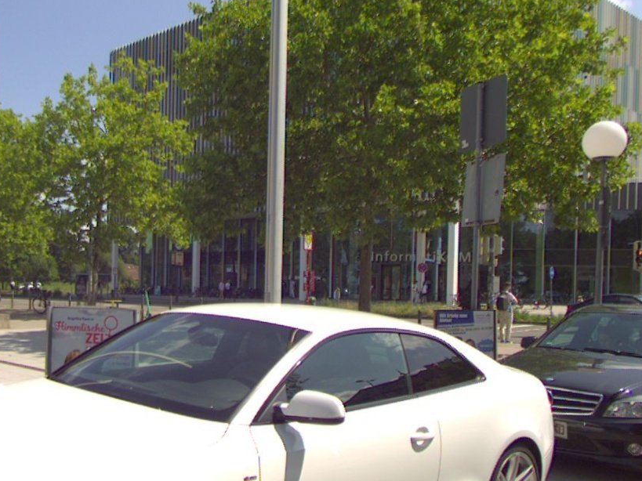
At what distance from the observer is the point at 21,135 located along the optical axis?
29.5 meters

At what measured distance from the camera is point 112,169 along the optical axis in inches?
1170

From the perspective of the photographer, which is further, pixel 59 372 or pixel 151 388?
pixel 151 388

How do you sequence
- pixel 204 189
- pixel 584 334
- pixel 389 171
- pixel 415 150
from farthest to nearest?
pixel 415 150, pixel 204 189, pixel 389 171, pixel 584 334

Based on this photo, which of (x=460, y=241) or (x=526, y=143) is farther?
(x=460, y=241)

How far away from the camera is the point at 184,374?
492 centimetres

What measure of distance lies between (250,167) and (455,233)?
1591 inches

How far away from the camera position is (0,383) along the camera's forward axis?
12.1 feet

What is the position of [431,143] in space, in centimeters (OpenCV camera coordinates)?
(217, -192, 1731)

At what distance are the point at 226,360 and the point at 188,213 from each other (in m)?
14.9

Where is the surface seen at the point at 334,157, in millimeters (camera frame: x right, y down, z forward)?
(255, -2106, 21551)

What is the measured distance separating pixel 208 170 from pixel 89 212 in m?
10.8

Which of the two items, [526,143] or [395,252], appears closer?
[526,143]

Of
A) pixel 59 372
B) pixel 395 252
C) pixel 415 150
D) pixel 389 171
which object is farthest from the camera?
pixel 395 252

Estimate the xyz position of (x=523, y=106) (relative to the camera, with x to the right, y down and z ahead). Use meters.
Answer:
(4.31, -2.83, 19.07)

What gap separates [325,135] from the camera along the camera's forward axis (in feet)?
69.4

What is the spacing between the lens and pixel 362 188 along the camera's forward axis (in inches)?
738

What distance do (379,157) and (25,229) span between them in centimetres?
2537

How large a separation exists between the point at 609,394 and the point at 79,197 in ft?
79.1

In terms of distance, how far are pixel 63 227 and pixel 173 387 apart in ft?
91.7

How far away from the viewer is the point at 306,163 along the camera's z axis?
2102cm

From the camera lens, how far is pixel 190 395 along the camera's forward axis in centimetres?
501

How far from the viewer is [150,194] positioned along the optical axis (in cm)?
2906
